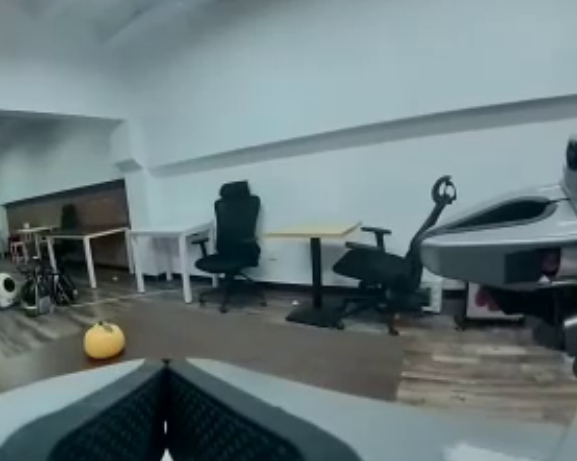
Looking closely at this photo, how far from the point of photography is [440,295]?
8.282 feet

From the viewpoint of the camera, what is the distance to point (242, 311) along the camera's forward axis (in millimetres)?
2832

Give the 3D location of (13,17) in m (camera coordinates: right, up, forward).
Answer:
(-2.481, 2.160, 1.849)

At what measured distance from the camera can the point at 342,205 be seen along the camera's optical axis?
9.635 ft

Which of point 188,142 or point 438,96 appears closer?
point 438,96

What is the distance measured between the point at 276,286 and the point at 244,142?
1.503 m

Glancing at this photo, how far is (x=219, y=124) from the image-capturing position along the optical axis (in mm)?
3077

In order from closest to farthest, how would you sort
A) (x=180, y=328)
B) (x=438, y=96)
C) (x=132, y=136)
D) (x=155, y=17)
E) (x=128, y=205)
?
(x=180, y=328), (x=438, y=96), (x=155, y=17), (x=132, y=136), (x=128, y=205)

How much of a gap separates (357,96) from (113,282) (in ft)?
11.571

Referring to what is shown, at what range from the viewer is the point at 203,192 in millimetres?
3406

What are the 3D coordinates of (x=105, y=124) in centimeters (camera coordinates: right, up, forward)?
(-220.3, 135.9, 330.7)

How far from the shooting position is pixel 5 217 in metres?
4.273

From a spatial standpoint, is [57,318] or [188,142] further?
[188,142]

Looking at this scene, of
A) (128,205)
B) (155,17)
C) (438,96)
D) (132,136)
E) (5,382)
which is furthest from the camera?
(128,205)

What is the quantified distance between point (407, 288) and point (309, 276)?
3.298 feet

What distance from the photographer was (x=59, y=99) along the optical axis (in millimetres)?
2418

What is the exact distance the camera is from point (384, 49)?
8.053ft

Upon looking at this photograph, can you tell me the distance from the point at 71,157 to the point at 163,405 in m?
5.156

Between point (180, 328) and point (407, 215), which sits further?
point (407, 215)

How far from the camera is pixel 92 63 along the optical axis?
2.802 metres

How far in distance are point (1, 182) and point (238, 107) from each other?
490.1 cm

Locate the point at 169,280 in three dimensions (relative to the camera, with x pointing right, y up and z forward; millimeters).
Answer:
(-1422, -644, 3686)

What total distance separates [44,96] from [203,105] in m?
1.670
